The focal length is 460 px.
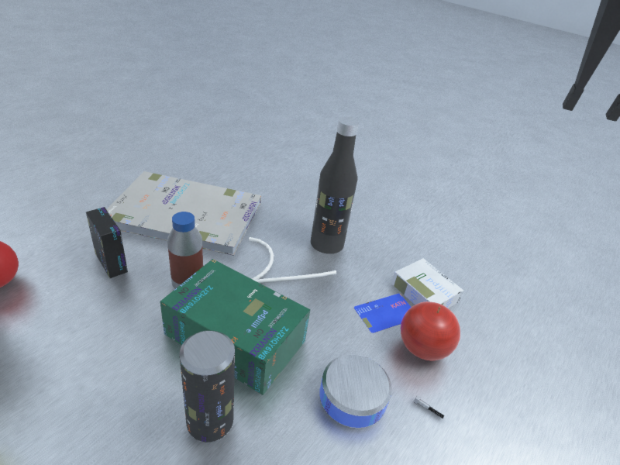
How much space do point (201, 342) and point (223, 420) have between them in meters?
0.102

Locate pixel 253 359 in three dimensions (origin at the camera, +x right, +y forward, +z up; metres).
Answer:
(-0.065, 0.535, -0.148)

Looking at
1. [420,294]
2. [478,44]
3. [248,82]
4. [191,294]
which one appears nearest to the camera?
[191,294]

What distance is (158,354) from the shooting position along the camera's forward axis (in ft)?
1.953

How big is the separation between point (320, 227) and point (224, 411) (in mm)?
358

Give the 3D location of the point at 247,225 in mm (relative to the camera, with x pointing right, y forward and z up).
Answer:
(-111, 824, 12)

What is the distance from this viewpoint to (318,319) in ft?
2.205

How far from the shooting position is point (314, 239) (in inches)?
31.05

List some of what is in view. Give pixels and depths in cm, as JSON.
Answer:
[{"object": "bottle", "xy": [336, 191], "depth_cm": 71.3}, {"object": "book", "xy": [174, 195], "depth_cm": 84.3}]

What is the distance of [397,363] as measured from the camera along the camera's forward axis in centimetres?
62.7

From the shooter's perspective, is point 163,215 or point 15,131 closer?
point 163,215

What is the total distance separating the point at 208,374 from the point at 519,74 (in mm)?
1734

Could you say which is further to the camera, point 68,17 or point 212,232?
point 68,17

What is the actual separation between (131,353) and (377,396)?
31.5 cm

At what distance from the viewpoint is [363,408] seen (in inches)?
20.83

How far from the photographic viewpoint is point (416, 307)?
2.050ft

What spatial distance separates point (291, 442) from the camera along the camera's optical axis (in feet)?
1.718

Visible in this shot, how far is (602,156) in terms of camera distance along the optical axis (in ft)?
4.051
